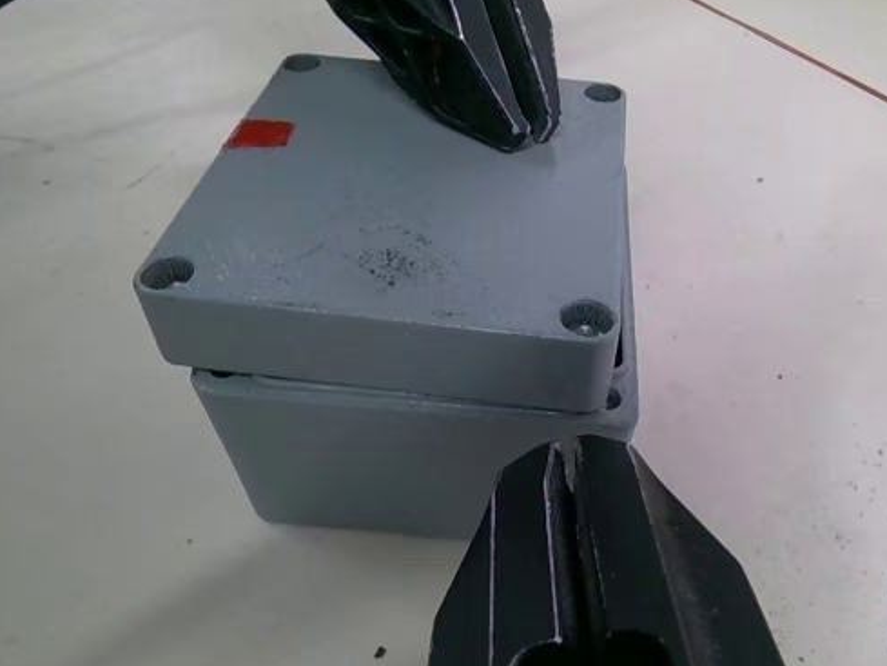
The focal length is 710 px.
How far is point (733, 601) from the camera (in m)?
0.067
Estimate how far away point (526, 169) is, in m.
0.122
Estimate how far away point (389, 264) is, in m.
0.102
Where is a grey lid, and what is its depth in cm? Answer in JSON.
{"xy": [383, 251], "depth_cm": 10.3}
